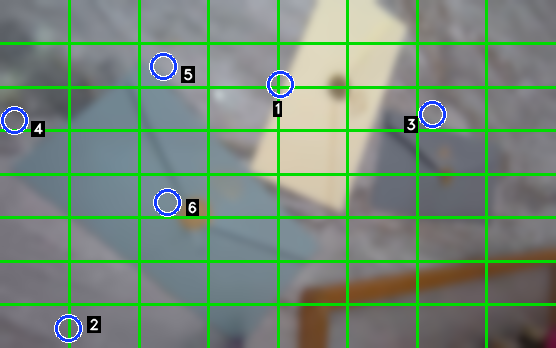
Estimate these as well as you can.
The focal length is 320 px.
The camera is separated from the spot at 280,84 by 314 millimetres.
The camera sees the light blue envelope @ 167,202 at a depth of 289 millimetres.
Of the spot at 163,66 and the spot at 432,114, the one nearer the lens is the spot at 163,66.
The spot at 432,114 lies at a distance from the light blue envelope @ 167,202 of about 313 millimetres.
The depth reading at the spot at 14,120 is 258 millimetres.
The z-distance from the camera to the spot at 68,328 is 275 millimetres.
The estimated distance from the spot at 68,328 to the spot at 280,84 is 243 millimetres.
